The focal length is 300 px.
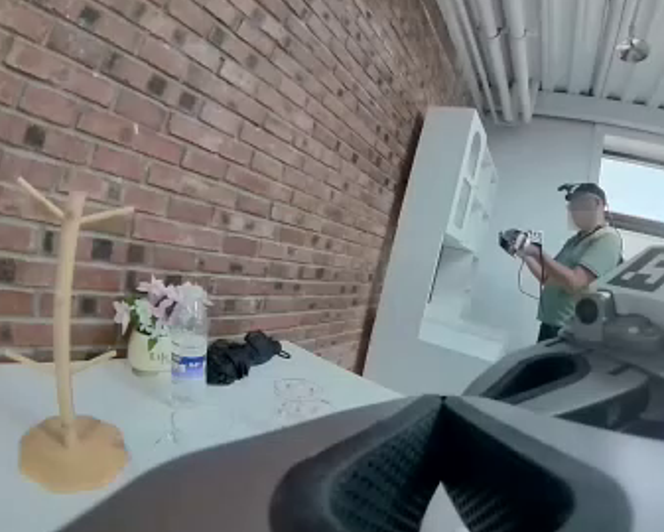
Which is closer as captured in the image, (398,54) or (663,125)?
(398,54)

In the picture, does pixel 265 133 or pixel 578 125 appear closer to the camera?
pixel 265 133

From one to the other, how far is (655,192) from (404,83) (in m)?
2.629

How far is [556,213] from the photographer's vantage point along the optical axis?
195.5 centimetres

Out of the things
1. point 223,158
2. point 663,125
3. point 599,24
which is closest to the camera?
point 223,158

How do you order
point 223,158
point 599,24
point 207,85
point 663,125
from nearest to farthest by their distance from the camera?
point 207,85
point 223,158
point 599,24
point 663,125

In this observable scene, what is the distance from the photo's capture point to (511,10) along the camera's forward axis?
109.6cm

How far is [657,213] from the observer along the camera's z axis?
161.6cm

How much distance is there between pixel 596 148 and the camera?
5.816ft

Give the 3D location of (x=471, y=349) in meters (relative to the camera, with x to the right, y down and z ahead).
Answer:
(0.622, 0.398, 1.231)

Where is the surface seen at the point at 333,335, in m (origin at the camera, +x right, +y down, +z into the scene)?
(0.002, 0.313, 1.352)

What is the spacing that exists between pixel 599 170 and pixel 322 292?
2.505 meters

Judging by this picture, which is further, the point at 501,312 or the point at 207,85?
the point at 501,312

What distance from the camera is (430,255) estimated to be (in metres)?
1.326

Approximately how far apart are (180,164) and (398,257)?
3.323 ft

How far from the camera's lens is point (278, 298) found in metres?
1.049

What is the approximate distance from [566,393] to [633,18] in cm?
231.3

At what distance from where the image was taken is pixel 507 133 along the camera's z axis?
223.2 cm

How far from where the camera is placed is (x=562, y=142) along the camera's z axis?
194.9 cm

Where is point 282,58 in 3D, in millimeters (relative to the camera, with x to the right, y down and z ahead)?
(-180, -601, 806)

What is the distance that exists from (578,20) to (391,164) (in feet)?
5.651

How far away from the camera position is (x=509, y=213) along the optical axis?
85.79 inches

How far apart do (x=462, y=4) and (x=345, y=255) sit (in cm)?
154.6
